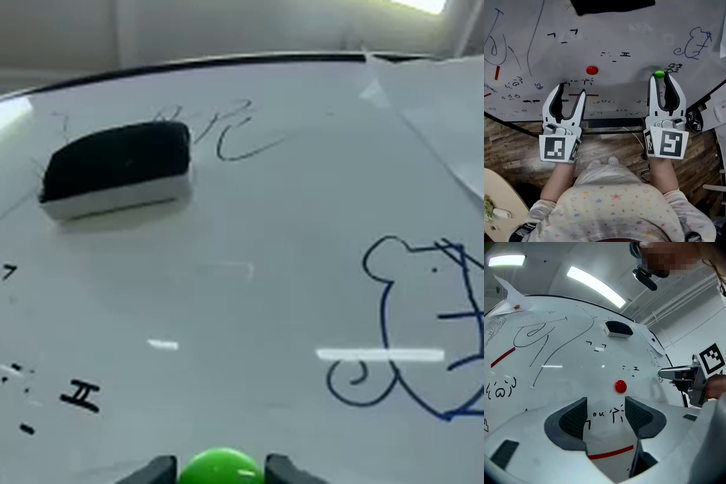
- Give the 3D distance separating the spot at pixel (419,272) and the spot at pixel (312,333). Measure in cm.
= 6.7
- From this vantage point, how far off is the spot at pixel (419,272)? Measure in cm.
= 17.7
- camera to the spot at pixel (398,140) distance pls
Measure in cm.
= 25.9
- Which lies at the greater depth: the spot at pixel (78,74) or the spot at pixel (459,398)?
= spot at pixel (78,74)
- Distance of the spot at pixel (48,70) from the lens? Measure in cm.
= 240.9
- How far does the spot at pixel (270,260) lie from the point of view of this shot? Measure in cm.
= 19.6
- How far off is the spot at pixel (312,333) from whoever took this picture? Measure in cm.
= 16.2
